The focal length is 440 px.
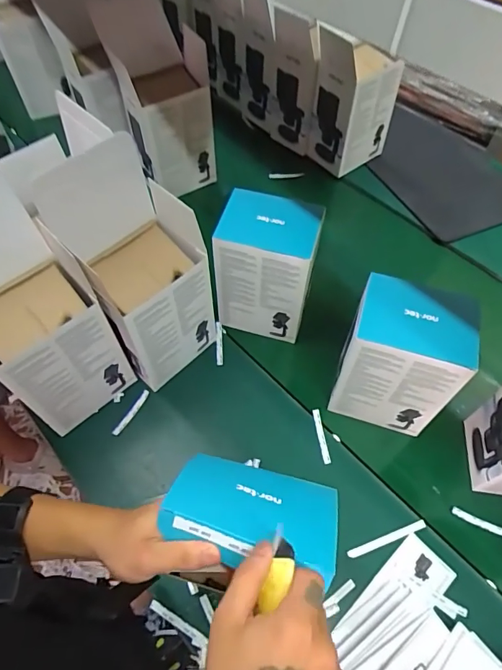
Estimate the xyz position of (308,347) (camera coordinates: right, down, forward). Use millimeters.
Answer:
(111, 23, 833)

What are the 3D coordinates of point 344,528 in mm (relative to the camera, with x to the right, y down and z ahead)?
(137, 285, 641)

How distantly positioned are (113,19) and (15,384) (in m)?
0.764

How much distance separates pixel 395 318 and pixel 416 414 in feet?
0.575

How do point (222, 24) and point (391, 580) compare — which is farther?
point (222, 24)

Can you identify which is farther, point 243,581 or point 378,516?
point 378,516

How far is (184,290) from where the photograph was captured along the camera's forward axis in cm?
61.1

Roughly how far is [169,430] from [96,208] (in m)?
0.367

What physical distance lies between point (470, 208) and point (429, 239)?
21.2 centimetres

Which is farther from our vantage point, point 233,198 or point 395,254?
point 395,254

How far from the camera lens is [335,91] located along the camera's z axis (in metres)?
0.924

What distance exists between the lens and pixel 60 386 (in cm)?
62.0

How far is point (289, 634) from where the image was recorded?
275mm

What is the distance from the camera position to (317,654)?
0.271 metres

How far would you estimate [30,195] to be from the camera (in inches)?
21.45

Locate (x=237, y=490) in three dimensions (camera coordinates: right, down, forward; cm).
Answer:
(-1.2, 14.1, 39.6)

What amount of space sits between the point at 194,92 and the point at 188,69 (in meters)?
0.075

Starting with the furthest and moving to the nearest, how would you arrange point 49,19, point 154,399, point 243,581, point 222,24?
1. point 222,24
2. point 49,19
3. point 154,399
4. point 243,581

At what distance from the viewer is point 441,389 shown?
23.01 inches

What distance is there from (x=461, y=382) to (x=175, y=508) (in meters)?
0.396

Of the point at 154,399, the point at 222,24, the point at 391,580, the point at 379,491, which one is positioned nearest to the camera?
the point at 391,580

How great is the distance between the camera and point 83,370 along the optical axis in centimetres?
63.3

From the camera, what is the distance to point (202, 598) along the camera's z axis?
59.2 cm
